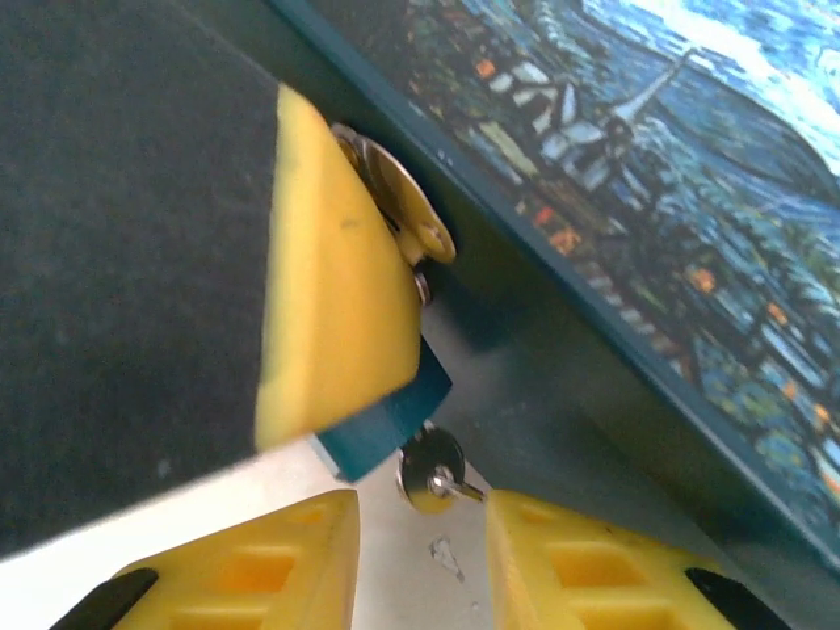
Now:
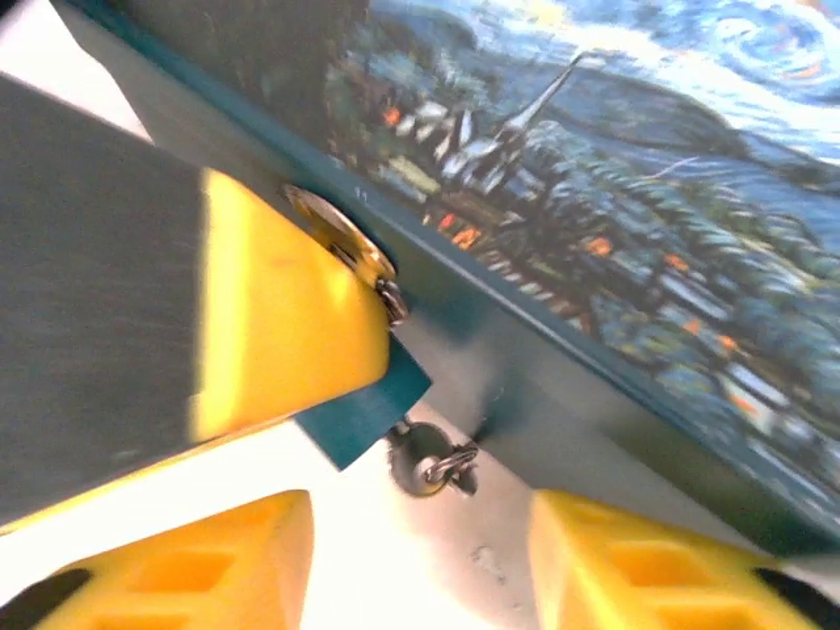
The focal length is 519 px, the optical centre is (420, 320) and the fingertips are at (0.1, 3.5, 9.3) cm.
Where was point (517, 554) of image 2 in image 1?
[476, 552]
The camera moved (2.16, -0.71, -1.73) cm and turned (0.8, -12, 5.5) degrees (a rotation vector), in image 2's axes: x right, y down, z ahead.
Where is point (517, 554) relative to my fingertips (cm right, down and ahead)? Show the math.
Same point in image 1: (476, 552)
Lens distortion: small
With the camera's turn undone = (476, 552) rotated by (-0.8, 12, -5.5) degrees = (615, 561)
Shift in x = 615 - 517 = 98 px
Pixels from centre = 615 - 420 = 195 px
Depth = (focal length * move right - pixels from centre * move ahead) / shift = (519 * 2.16 - 195 * (-1.73)) / 98 = (1121.04 - (-337.35)) / 98 = 1458.39 / 98 = 14.9 cm
Right of the camera = (x - centre x) * depth / focal length = (517 - 420) * 14.9 / 519 = 2.8 cm
Down from the camera = (y - centre y) * depth / focal length = (554 - 320) * 14.9 / 519 = 6.7 cm
From the fingertips = (right, down, depth) - fingertips = (2.8, 6.7, 14.9) - (0.1, 3.5, 9.3) = (2.7, 3.2, 5.6) cm
Would the fingertips close on that exact spot? no
